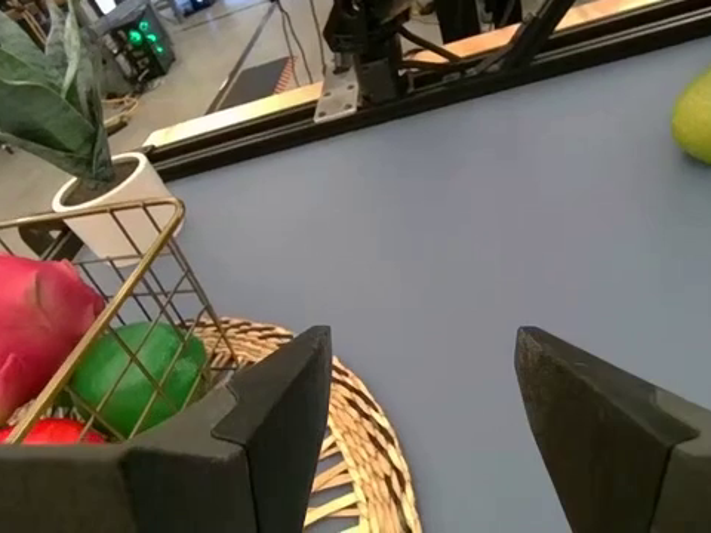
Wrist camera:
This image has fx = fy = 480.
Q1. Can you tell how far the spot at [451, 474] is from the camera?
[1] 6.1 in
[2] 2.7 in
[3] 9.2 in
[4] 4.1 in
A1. [3]

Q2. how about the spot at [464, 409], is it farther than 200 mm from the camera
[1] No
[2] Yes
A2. [2]

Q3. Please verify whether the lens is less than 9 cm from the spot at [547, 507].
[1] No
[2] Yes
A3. [1]

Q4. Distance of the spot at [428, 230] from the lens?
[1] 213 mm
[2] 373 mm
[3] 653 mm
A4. [2]

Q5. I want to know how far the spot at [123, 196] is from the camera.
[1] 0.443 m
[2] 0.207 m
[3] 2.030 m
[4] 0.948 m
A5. [1]

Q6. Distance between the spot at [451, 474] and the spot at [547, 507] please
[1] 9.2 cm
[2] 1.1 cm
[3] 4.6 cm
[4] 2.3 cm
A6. [3]

